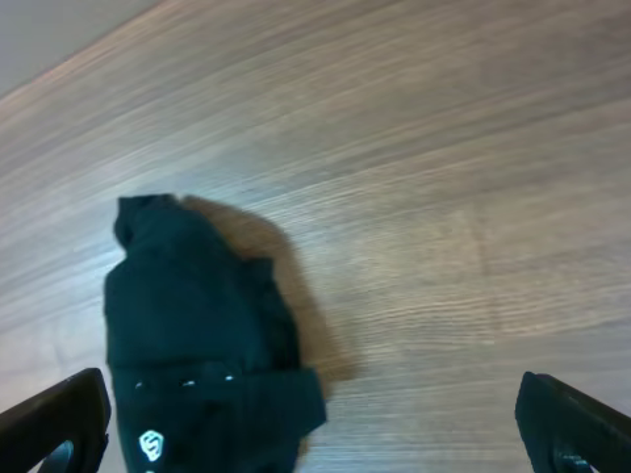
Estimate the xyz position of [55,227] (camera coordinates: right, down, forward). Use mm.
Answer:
(-287, -9, 472)

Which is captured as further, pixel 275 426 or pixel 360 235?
pixel 360 235

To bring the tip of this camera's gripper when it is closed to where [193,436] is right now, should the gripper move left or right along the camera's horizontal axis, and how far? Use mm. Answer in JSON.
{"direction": "left", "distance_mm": 92}

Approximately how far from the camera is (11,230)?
1.645ft

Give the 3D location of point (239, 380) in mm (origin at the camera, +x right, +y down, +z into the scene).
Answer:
(-54, 104, 308)

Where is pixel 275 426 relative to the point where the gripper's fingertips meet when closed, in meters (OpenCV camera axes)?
(-0.029, 0.097, 0.200)

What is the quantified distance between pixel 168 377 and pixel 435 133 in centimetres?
27.5

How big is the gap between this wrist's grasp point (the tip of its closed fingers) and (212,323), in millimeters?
238

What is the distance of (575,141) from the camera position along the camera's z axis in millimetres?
286

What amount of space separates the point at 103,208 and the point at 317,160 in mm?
243

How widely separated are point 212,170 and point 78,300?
0.211 meters

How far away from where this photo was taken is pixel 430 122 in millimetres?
323

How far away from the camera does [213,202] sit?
0.394 m

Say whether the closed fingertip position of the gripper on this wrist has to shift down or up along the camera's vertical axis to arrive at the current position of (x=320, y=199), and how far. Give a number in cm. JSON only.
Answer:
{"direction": "up", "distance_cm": 6.6}

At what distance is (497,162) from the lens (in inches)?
11.96

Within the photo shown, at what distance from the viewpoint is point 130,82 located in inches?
17.36

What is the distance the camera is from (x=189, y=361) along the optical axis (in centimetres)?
32.1

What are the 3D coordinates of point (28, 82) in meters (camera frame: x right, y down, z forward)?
(-0.339, -0.182, 0.503)

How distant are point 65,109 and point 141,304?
0.914ft

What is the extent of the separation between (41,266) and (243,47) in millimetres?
329

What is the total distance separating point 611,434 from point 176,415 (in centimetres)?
31.8

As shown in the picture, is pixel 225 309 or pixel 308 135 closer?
pixel 225 309

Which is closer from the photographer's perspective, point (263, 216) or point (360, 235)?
point (360, 235)

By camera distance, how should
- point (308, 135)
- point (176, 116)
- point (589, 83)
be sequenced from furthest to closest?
1. point (176, 116)
2. point (308, 135)
3. point (589, 83)

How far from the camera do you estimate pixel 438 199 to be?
318 mm

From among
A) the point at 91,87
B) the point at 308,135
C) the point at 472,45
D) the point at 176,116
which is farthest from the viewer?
the point at 91,87

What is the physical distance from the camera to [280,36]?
37.7cm
